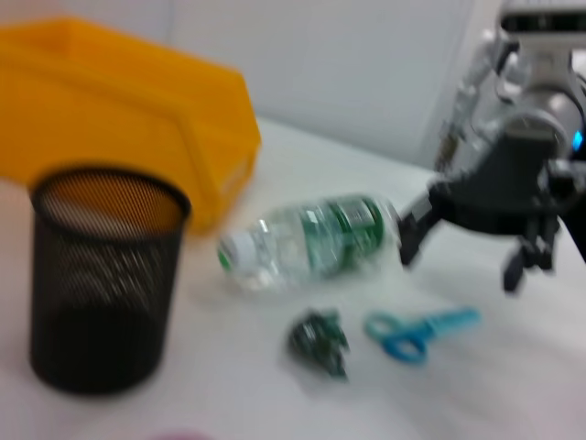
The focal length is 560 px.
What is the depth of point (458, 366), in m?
0.415
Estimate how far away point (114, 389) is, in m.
0.314
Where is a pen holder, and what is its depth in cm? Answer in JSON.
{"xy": [102, 276], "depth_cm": 27.8}
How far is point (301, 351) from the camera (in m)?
0.381
